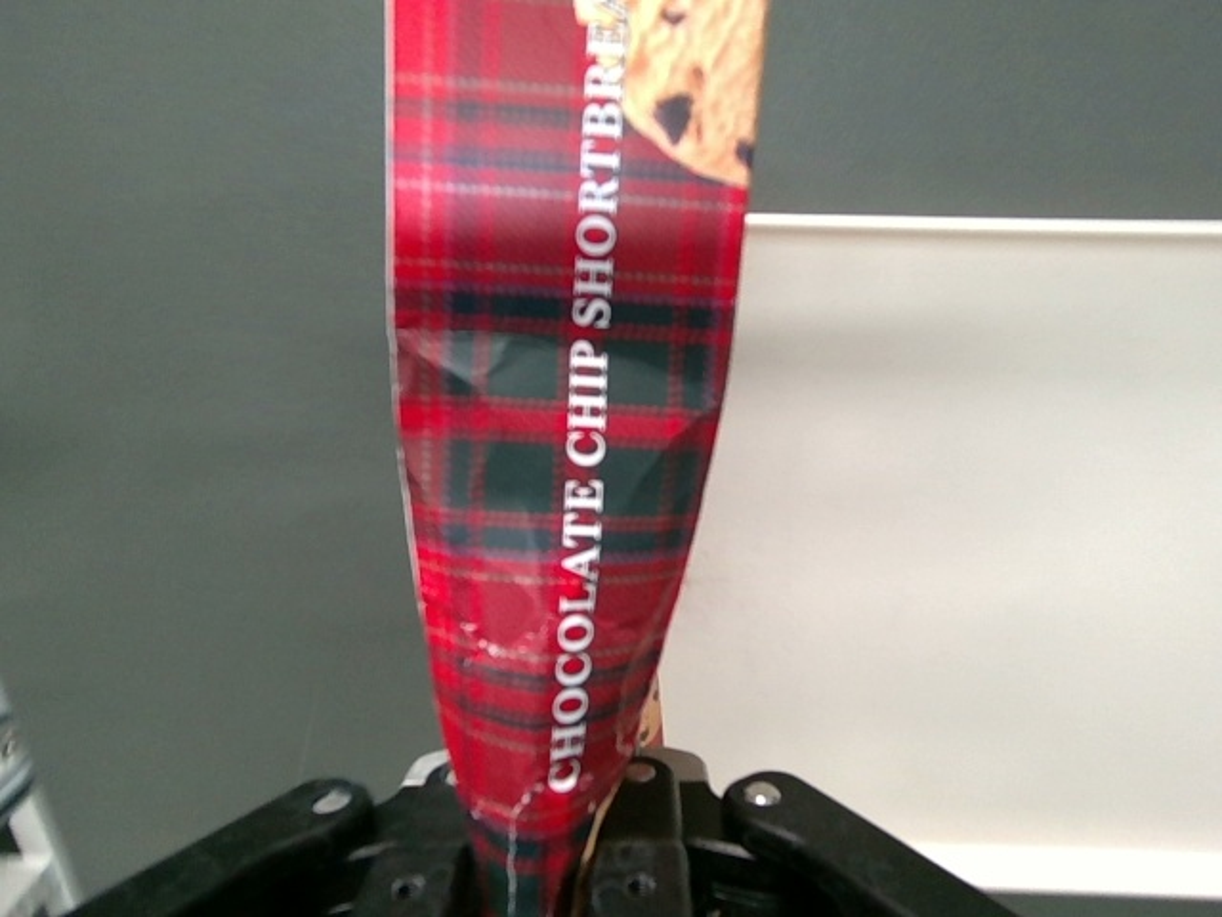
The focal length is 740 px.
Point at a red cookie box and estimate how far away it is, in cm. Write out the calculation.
Position in the image: (564, 404)
Opposite edges: (401, 458), (711, 458)
Size in pixels = 711 - 401 = 310 px
Real size: about 3.2 cm
Distance = focal length * real size / size in pixels = 740 * 3.2 / 310 = 7.6 cm
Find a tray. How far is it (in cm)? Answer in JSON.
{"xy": [957, 556], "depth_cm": 27.9}
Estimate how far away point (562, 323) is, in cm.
7.0
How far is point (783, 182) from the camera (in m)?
0.239
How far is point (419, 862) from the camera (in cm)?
8.9
